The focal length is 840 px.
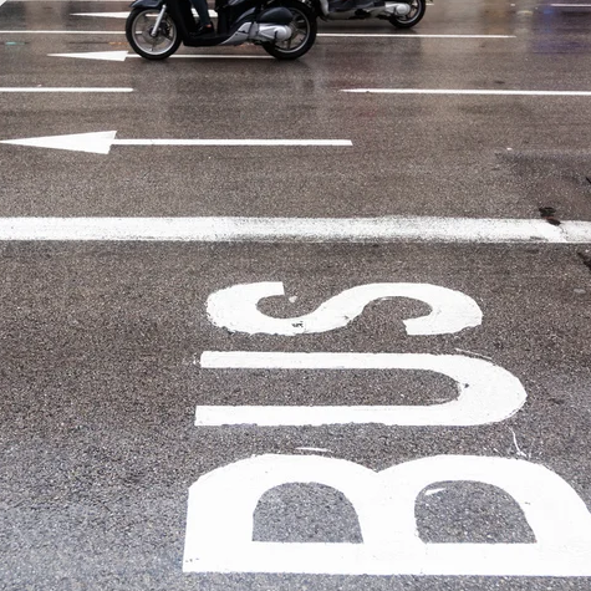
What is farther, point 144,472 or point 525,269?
point 525,269

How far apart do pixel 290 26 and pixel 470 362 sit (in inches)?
277

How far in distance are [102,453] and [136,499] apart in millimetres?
328

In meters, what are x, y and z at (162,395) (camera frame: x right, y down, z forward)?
(-0.60, 0.45, 3.83)

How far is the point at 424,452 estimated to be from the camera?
11.5 feet

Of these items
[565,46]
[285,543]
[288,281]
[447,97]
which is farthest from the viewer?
[565,46]

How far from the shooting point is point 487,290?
489cm

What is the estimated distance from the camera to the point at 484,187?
6.49m

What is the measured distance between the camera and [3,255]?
204 inches

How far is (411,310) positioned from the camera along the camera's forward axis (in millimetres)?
4630

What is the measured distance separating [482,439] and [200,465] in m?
1.18

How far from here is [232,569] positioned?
290 cm

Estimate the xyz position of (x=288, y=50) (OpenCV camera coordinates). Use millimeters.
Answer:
(-94, -3085, 10567)

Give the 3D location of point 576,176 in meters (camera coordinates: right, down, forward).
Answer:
(2.24, -0.95, 6.79)

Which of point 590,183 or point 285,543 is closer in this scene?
point 285,543

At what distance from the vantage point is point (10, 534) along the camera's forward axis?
9.84 ft

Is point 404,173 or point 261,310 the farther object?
point 404,173

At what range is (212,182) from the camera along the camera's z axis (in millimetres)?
6477

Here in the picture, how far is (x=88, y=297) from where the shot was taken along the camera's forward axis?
469 centimetres

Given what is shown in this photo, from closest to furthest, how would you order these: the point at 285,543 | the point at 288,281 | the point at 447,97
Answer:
the point at 285,543
the point at 288,281
the point at 447,97

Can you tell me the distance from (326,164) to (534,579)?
14.9ft

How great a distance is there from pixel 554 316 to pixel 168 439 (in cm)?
227

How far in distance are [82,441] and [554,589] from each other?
1893mm
